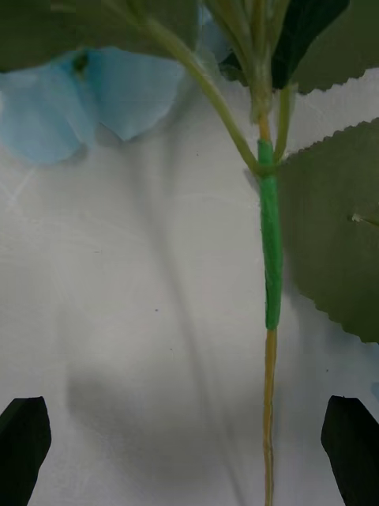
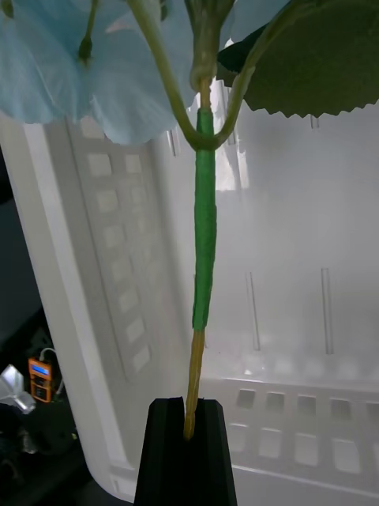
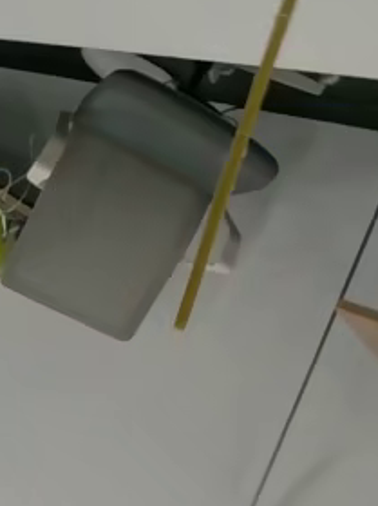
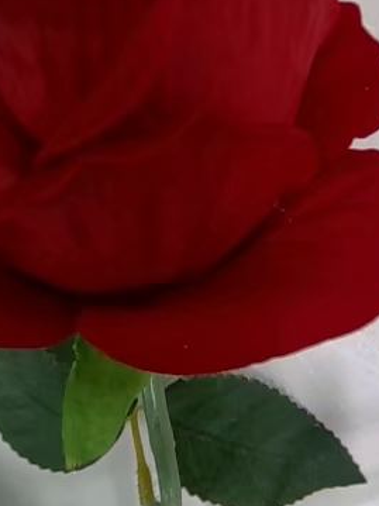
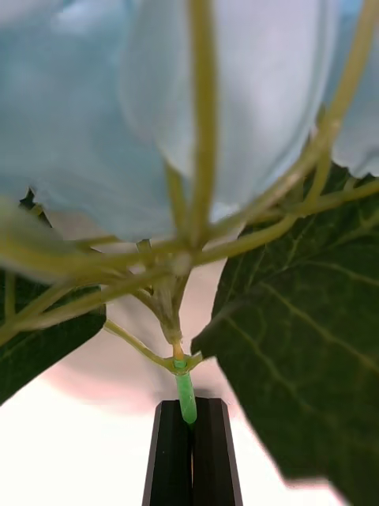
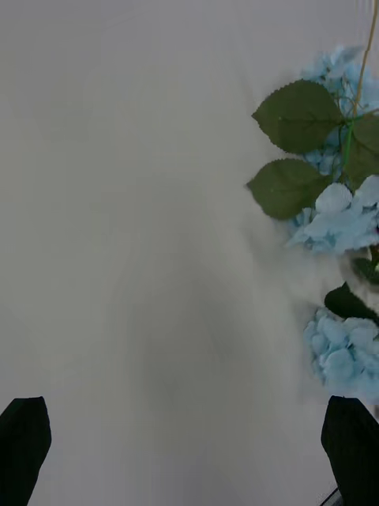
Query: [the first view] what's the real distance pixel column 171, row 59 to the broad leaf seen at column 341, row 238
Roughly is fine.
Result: Roughly 3 inches.
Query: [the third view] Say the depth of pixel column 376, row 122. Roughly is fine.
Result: Roughly 86 inches.
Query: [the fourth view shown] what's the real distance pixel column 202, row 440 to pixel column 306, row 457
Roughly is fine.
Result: Roughly 1 inch.
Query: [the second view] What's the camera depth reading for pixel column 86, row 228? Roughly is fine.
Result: Roughly 8 inches.
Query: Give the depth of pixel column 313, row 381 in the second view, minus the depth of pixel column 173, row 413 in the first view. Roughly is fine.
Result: 6 inches.
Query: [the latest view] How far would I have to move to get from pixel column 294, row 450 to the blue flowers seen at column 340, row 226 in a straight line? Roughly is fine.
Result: Roughly 12 inches.
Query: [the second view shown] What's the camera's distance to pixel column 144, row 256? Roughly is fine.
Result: Roughly 10 inches.
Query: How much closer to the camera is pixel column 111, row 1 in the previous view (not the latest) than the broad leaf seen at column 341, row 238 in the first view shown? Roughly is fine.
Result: 3 inches.
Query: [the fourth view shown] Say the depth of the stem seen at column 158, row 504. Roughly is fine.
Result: Roughly 7 inches.
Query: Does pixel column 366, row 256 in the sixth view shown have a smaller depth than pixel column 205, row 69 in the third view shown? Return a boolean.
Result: True
